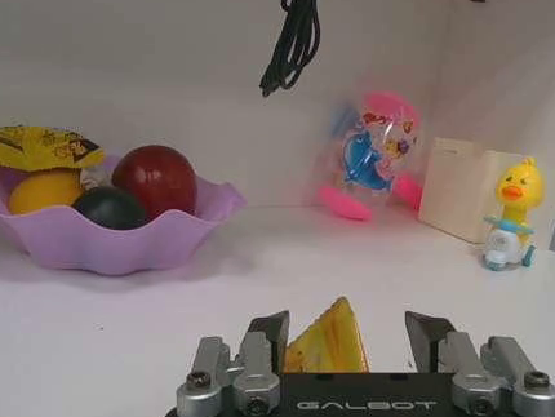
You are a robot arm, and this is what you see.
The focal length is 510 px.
What depth does the camera see the surface at (380,273) at? Answer: Approximately 0.477 m
Which of the two, the surface at (35,70) or the surface at (324,362), is further from the camera? Answer: The surface at (35,70)
Tell me how far into the scene the surface at (131,316) sits, measured from the camera. Answer: Approximately 0.335 m
Find the depth of the surface at (466,61). Answer: Approximately 0.736 m
